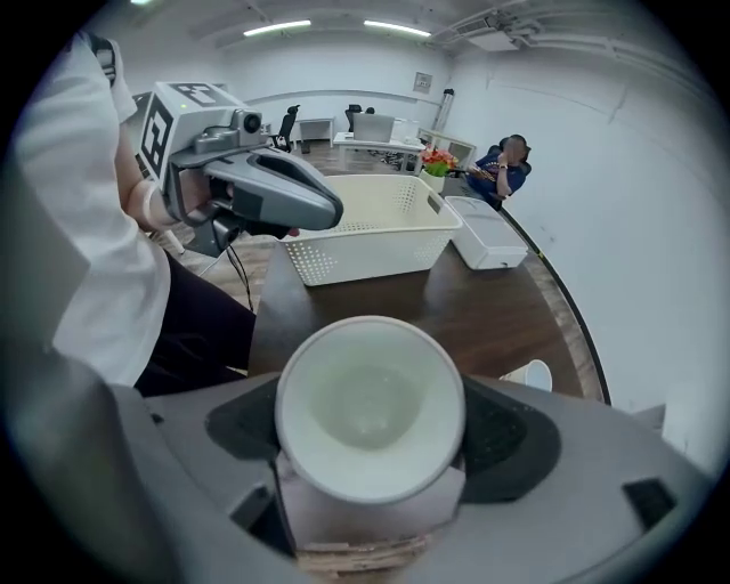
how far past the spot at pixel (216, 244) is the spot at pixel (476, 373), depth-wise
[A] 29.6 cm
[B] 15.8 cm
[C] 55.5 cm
B
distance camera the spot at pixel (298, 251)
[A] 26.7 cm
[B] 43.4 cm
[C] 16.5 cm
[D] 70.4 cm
A
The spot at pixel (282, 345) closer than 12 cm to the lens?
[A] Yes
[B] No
B
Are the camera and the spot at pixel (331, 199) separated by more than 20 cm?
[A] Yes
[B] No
B
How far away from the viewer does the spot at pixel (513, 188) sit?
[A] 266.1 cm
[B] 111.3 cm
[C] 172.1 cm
B
